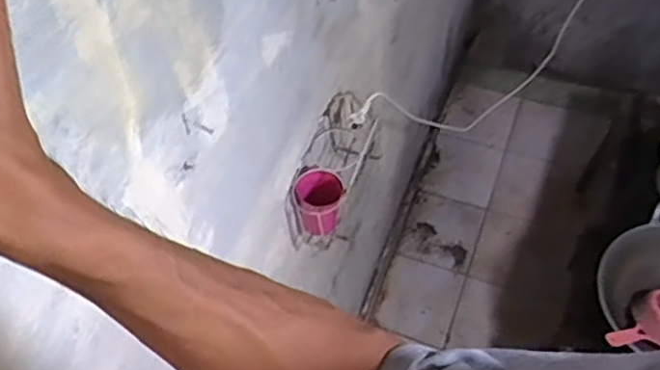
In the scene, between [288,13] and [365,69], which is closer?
[288,13]

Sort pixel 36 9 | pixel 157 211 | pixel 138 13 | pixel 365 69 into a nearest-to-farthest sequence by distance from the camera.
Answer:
pixel 36 9, pixel 138 13, pixel 157 211, pixel 365 69

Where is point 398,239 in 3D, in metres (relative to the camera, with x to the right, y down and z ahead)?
(0.238, 0.192, 2.462)

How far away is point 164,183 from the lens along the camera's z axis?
706mm

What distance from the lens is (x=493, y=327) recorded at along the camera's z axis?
2304 millimetres

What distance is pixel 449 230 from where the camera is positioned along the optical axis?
8.613 ft

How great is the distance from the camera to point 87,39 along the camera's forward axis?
0.528 meters

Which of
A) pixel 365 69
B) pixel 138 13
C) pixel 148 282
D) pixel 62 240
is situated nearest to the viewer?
pixel 62 240

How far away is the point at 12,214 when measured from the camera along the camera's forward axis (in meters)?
0.236

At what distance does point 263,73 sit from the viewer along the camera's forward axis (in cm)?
90.2

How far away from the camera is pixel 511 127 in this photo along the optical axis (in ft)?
9.236

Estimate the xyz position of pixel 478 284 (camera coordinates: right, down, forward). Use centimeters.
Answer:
(51.4, 34.7, 243.7)

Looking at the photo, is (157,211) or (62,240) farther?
(157,211)

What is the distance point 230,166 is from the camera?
88.5 cm

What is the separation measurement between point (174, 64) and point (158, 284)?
42.2 cm

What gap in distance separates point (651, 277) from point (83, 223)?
1.592 m

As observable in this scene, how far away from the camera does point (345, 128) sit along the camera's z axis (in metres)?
1.274

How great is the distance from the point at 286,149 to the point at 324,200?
0.402 ft

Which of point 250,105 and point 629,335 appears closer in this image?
point 250,105

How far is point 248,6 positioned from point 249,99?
0.126 meters

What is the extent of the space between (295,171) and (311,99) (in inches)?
4.89

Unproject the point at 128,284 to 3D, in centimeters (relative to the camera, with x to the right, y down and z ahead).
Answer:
(-7.9, 3.9, 27.2)

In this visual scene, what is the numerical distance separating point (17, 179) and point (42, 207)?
14 mm
